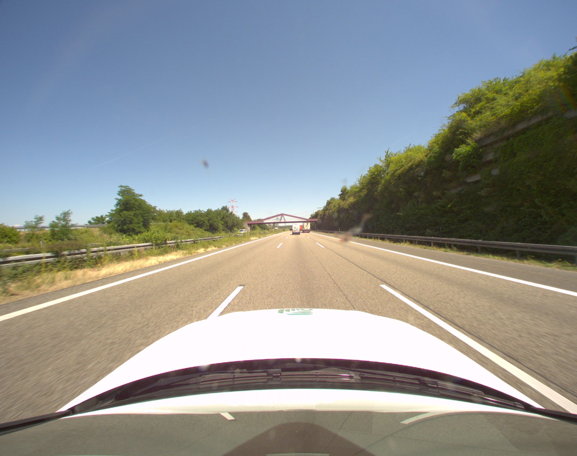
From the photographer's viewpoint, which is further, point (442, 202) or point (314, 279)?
point (442, 202)

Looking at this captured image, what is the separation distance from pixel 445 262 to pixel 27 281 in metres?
13.8

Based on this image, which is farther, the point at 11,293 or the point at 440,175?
the point at 440,175

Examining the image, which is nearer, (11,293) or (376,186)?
(11,293)

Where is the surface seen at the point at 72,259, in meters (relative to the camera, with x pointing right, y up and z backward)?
(-7.94, -1.17, -7.78)

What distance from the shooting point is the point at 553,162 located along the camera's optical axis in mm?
10890

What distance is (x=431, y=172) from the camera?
21.2m

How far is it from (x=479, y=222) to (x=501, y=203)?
5.49 ft

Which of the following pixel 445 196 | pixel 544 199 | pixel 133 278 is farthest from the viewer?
pixel 445 196

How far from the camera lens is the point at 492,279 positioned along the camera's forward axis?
6071 millimetres

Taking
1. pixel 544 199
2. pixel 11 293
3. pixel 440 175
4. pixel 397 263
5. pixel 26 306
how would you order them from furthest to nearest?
pixel 440 175 > pixel 544 199 > pixel 397 263 > pixel 11 293 > pixel 26 306

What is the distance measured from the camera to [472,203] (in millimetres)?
15466

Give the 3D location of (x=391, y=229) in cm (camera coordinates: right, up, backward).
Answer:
(1249, -39, -2729)

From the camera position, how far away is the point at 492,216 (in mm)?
13703

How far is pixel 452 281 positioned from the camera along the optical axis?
232 inches

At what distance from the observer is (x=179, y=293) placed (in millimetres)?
5142

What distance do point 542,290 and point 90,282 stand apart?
11.8m

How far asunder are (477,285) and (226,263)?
870 centimetres

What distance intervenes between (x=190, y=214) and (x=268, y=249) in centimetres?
6837

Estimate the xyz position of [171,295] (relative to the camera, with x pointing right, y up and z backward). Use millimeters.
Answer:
(-2796, -1569, -4987)

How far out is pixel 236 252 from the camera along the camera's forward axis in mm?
14391

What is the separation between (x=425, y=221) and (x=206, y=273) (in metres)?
20.2

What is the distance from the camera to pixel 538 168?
1151 cm
